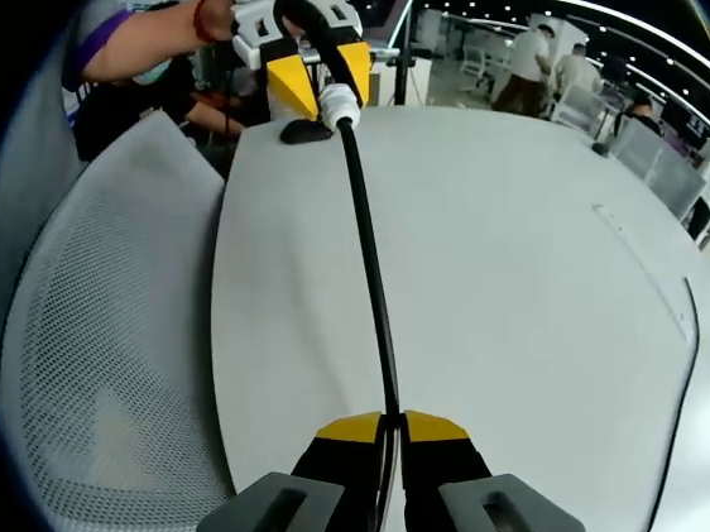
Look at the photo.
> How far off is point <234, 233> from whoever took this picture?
28.6cm
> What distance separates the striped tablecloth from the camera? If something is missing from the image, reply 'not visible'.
not visible
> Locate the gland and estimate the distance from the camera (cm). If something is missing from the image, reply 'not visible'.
<337, 108>, 11.6cm
